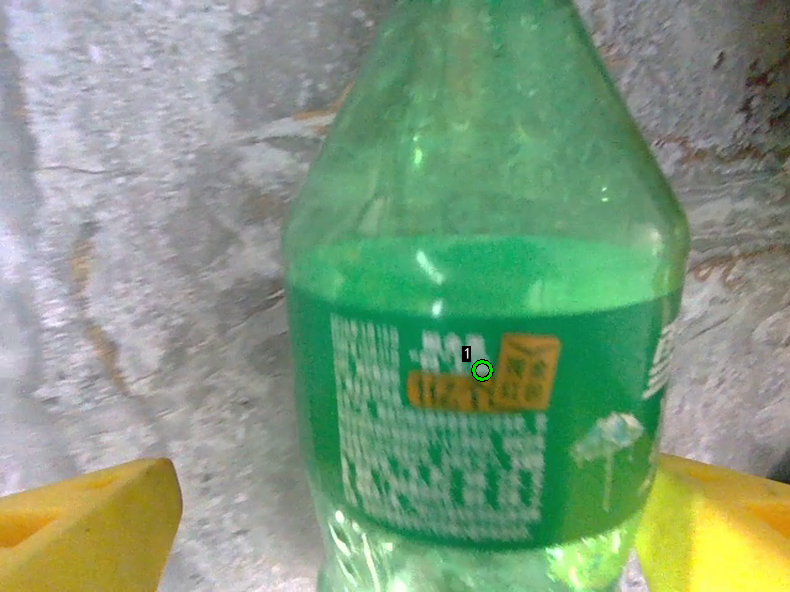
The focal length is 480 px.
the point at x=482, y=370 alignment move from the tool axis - right by 9 millimeters; up by 40 millimeters
